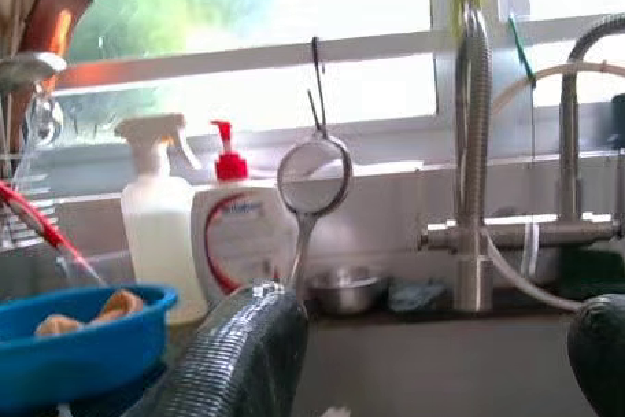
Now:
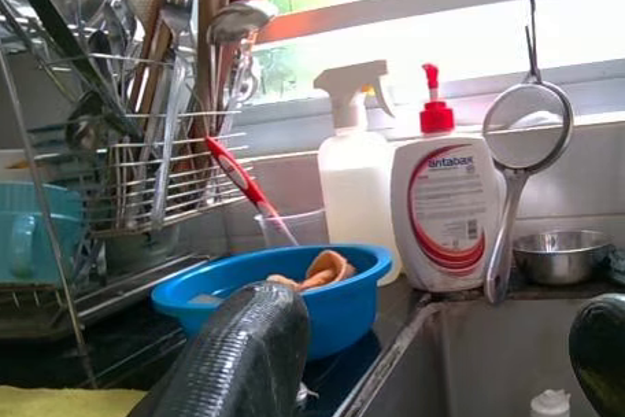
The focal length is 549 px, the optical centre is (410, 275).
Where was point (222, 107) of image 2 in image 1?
[18, 150]
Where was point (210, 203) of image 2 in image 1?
[6, 246]
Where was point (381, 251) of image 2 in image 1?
[169, 291]
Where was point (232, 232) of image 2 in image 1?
[37, 274]
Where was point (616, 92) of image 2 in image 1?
[402, 146]
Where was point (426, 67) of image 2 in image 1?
[219, 123]
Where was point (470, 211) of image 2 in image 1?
[264, 252]
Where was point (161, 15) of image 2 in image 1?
out of view
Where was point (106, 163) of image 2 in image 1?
out of view
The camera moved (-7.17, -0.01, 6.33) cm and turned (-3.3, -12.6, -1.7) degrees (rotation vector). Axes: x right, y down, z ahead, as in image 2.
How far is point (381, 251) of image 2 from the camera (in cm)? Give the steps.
Match in image 1: (169, 291)
Lens distortion: small
Without the rotation = (169, 291) rotated by (3.3, 12.6, 1.7) degrees = (302, 254)
Disparity in x = 302 - 381 = -79 px
Pixels from centre = 302 - 410 = -108 px
Depth = (focal length * move right - pixels from centre * move ahead) / disparity = (549 * (-7.17) - (-108) * 6.33) / (-79) = (-3936.33 - (-683.64)) / (-79) = -3252.69 / (-79) = 41.2 cm
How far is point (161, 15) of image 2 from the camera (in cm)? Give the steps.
Match in image 1: out of view, so can't triangulate
Estimated depth ~ 43.0 cm
